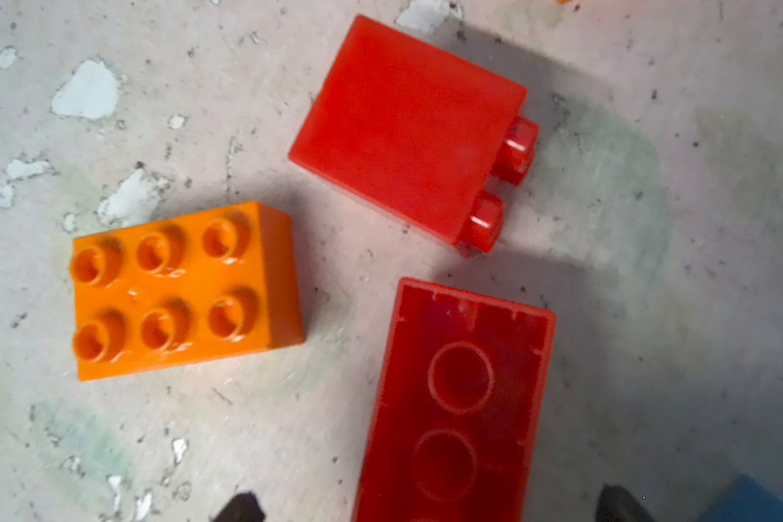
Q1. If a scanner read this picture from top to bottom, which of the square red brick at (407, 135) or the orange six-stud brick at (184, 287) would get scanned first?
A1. the square red brick

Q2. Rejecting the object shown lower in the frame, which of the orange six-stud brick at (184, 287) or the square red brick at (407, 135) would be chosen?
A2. the square red brick

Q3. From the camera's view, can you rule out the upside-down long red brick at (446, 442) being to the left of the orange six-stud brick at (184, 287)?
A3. yes

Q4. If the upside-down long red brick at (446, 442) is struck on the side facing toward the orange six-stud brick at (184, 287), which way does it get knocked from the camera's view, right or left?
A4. right

